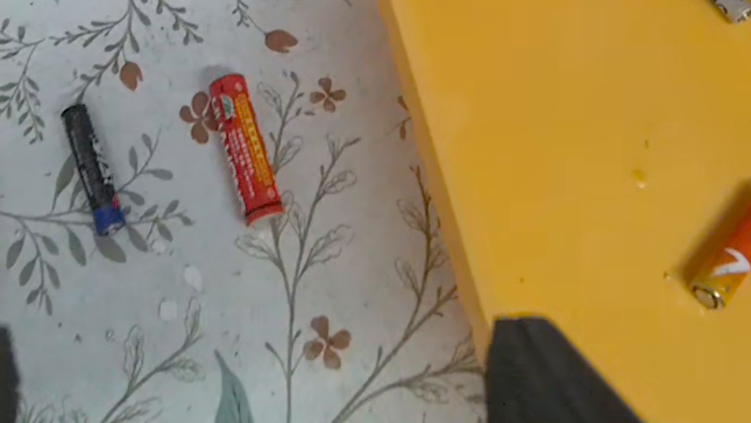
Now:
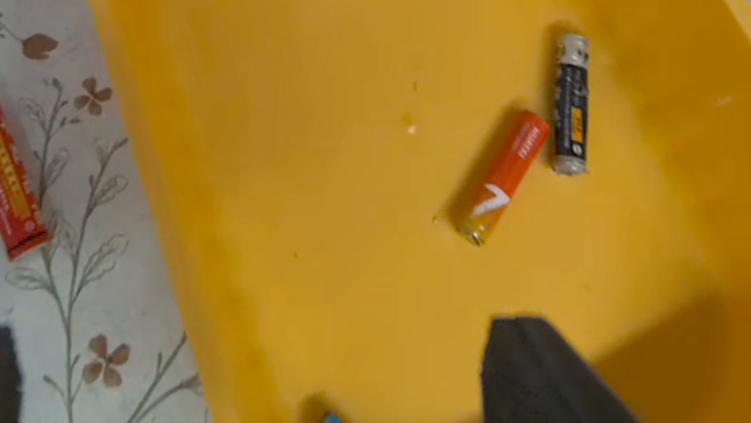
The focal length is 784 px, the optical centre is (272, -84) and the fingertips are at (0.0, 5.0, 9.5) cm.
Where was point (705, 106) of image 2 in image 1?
out of view
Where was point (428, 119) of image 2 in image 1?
[659, 178]
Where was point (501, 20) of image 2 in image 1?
[734, 99]
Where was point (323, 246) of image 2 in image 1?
[552, 276]
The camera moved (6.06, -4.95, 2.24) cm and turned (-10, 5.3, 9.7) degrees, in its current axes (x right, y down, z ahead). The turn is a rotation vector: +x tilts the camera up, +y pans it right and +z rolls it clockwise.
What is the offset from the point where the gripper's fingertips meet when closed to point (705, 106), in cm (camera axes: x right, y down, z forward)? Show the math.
Match in image 1: out of view, so can't triangulate
Depth ≈ 23.3 cm
Right of the camera ≈ 12.9 cm
Down from the camera ≈ 5.3 cm
From the fingertips = (right, down, depth) − fingertips = (12.9, 5.3, 23.3) − (0.0, 5.0, 9.5) = (12.9, 0.3, 13.8) cm
Would the fingertips close on that exact spot? no
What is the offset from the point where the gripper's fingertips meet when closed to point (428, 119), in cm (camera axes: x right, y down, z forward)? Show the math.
Match in image 1: (659, 178)
Lens distortion: small
With the camera's turn undone = (659, 178) rotated by (10, -5.3, -9.7) degrees = (586, -31)
Disparity in x = 586 − 428 = 158 px
Pixels from centre = 586 − 272 = 314 px
Depth = (focal length × move right − pixels from centre × move ahead) ÷ disparity = (784 × 6.06 − 314 × 2.24) ÷ 158 = (4751.04 − 703.36) ÷ 158 = 4047.68 ÷ 158 = 25.6 cm
Right of the camera ≈ 5.1 cm
Down from the camera ≈ 6.2 cm
From the fingertips = (right, down, depth) − fingertips = (5.1, 6.2, 25.6) − (0.0, 5.0, 9.5) = (5.1, 1.2, 16.1) cm
Would the fingertips close on that exact spot? no
